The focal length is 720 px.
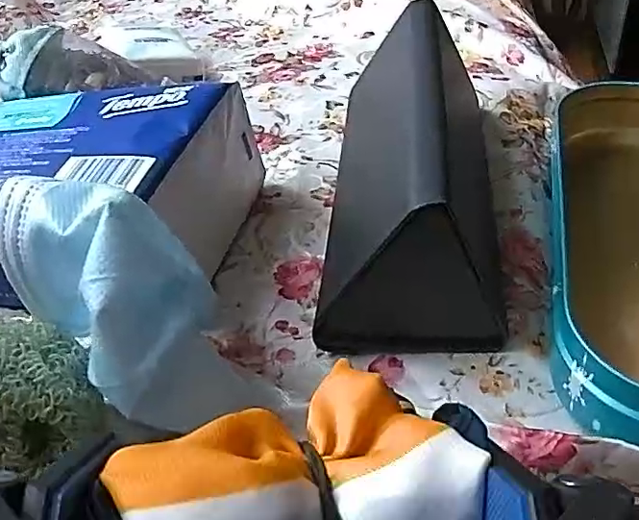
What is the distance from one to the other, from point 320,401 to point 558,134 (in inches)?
7.55

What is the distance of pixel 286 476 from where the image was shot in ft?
0.373

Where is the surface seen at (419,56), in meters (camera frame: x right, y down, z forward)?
(0.039, -0.078, 0.267)

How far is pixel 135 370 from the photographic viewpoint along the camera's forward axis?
0.605 ft

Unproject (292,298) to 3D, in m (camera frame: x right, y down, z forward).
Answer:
(-0.010, 0.014, 0.262)

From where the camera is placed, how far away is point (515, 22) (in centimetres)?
44.6

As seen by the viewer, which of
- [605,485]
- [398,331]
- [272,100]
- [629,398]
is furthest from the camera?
[272,100]

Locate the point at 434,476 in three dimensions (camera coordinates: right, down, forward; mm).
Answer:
(20, 36, 117)

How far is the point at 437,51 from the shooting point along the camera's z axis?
0.271 metres

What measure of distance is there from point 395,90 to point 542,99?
12.0 centimetres

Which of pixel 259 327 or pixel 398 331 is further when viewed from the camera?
pixel 259 327

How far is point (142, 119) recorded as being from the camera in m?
0.266

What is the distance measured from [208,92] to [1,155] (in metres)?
0.090

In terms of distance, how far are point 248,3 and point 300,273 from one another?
0.983ft

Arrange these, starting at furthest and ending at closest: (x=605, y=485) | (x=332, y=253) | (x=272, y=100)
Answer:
(x=272, y=100), (x=332, y=253), (x=605, y=485)

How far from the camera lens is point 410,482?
116 mm

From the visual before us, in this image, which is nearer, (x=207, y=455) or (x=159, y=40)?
(x=207, y=455)

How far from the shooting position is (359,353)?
23.7 cm

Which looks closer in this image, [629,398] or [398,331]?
[629,398]

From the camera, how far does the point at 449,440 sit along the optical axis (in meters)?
0.123

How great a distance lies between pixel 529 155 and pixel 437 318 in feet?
0.393

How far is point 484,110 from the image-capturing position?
340 mm
